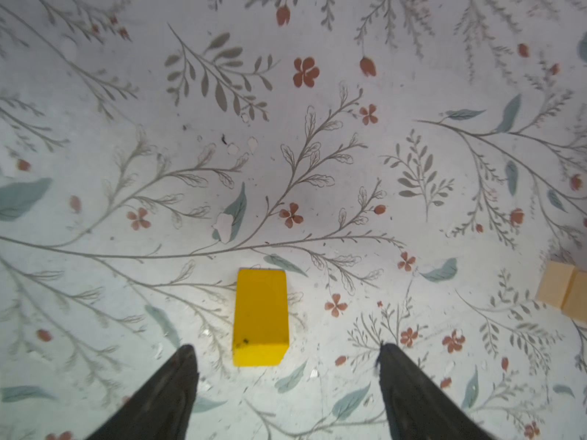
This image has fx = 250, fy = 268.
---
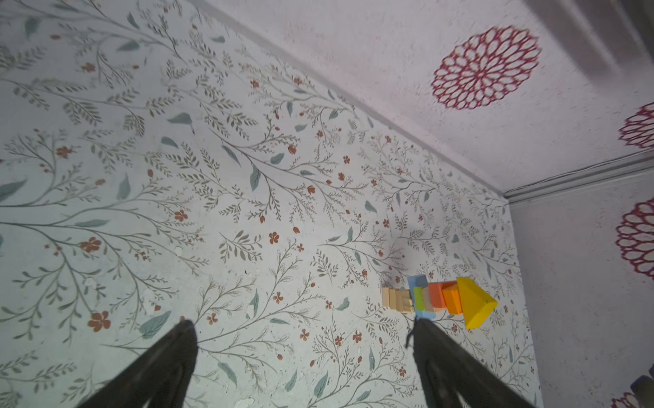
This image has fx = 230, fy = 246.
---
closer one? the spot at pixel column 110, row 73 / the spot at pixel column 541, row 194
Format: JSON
{"value": "spot at pixel column 110, row 73"}
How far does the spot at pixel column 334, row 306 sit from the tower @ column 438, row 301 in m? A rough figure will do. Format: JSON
{"value_m": 0.15}
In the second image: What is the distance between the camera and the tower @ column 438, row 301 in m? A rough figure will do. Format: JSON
{"value_m": 0.30}
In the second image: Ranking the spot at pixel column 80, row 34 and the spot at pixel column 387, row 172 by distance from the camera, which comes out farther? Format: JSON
{"value": "spot at pixel column 387, row 172"}
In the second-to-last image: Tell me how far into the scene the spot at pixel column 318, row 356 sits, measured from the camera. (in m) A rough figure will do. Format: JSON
{"value_m": 0.16}
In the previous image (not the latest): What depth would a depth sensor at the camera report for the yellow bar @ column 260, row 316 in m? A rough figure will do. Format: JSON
{"value_m": 0.13}
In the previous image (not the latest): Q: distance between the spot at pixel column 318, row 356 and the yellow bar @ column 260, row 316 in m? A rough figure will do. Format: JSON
{"value_m": 0.06}
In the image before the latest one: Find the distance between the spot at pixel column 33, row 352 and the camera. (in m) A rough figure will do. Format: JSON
{"value_m": 0.14}
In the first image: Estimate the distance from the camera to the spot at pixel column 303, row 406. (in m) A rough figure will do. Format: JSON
{"value_m": 0.17}
